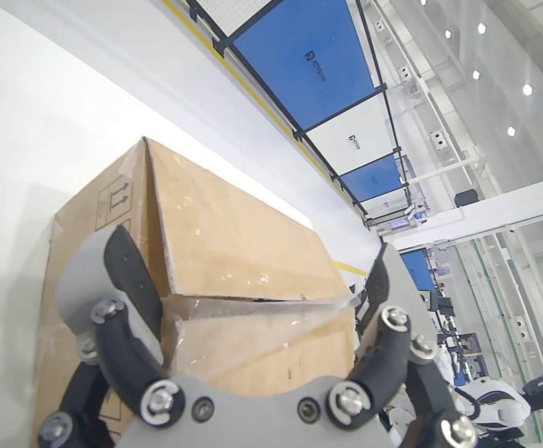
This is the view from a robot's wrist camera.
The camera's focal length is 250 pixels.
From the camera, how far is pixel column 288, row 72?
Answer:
The camera is 250 cm from pixel column 288, row 72.
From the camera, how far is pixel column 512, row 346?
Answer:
The camera is 613 cm from pixel column 512, row 346.
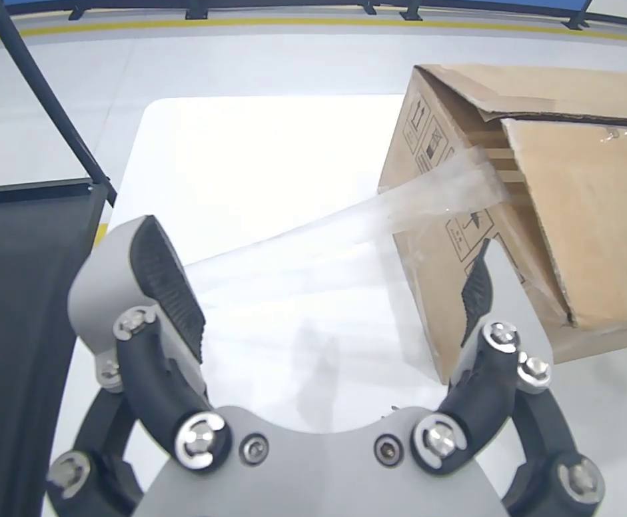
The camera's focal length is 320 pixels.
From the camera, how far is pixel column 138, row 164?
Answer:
The camera is 40 cm from pixel column 138, row 164.
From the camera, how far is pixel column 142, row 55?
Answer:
The camera is 162 cm from pixel column 142, row 55.
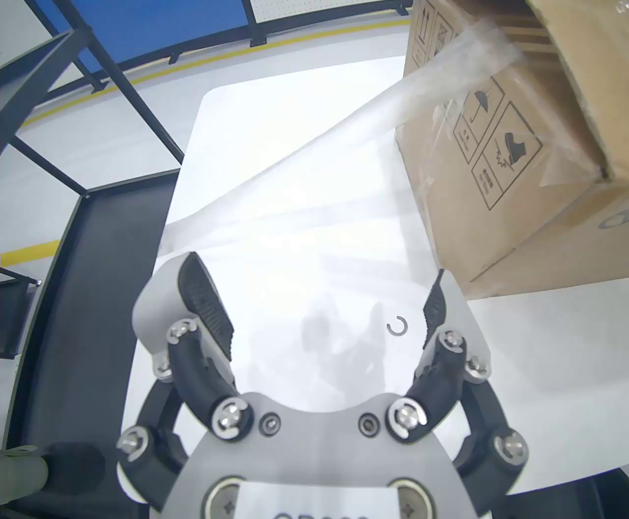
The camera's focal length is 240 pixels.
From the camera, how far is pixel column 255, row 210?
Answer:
The camera is 30 cm from pixel column 255, row 210.
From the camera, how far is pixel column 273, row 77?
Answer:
The camera is 42 cm from pixel column 273, row 77.
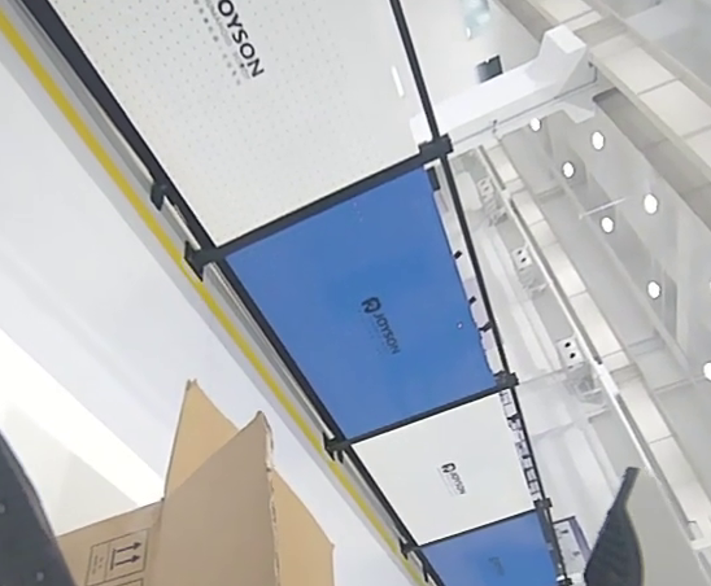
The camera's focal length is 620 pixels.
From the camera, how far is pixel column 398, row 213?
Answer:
The camera is 279 cm from pixel column 398, row 213.
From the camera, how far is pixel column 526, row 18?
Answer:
The camera is 906 cm from pixel column 526, row 18.
